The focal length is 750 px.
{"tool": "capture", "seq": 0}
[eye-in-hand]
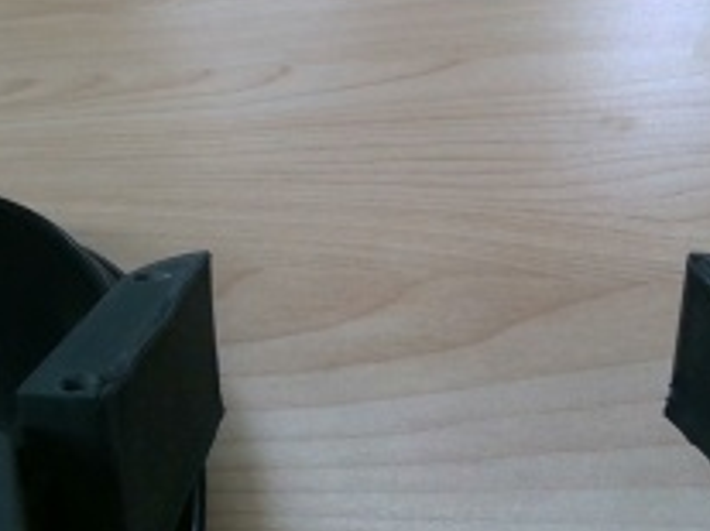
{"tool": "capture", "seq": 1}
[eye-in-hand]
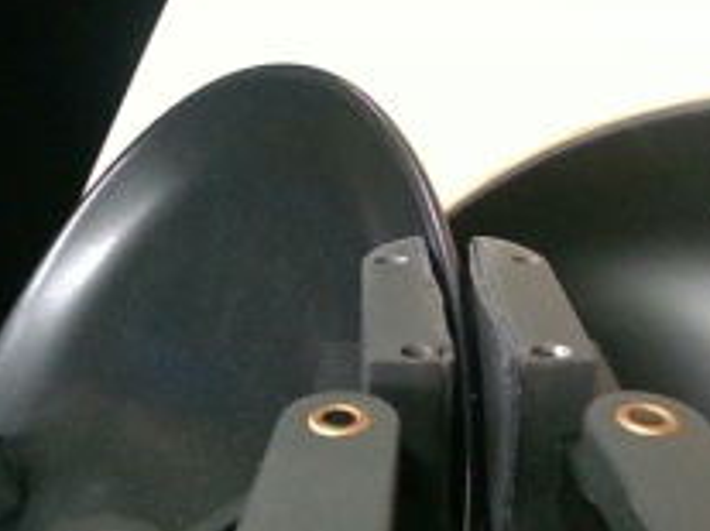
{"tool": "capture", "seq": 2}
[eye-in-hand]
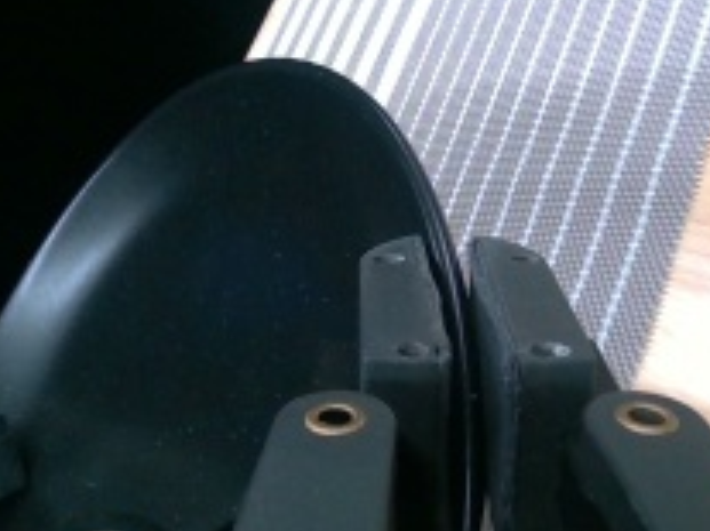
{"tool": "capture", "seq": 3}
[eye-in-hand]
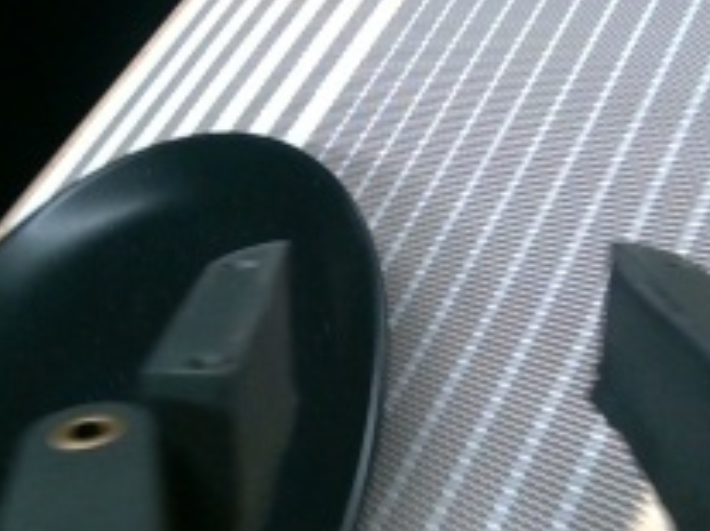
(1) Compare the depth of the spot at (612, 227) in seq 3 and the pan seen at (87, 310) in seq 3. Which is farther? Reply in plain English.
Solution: Looks like the pan seen at (87, 310) in seq 3.
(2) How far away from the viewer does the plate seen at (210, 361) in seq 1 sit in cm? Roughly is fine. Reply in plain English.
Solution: Close to 19 centimetres.
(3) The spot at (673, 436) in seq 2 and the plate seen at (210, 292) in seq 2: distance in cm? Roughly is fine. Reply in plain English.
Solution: Around 14 centimetres.
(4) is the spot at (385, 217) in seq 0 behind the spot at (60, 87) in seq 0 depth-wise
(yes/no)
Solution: No.
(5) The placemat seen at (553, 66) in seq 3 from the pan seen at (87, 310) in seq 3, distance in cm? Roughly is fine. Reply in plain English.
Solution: About 17 centimetres apart.
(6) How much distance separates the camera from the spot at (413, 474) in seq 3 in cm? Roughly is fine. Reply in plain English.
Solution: Around 17 centimetres.
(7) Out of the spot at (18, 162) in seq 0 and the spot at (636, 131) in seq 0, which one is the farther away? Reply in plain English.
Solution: The spot at (18, 162) in seq 0 sits farther back.
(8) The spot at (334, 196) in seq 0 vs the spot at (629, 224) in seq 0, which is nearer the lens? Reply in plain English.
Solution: Pretty sure it's the spot at (629, 224) in seq 0.
